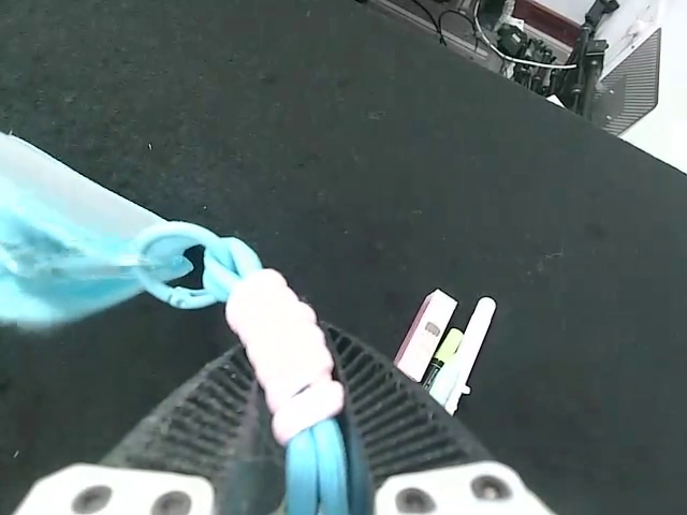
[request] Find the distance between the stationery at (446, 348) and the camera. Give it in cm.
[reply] 30.2 cm
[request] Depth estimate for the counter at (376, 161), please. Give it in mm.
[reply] 348 mm
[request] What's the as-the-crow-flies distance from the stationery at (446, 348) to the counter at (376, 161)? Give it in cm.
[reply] 13.8 cm
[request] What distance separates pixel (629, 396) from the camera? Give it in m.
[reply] 0.322 m
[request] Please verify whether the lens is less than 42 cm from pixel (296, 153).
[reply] yes
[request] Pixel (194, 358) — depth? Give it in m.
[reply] 0.271 m
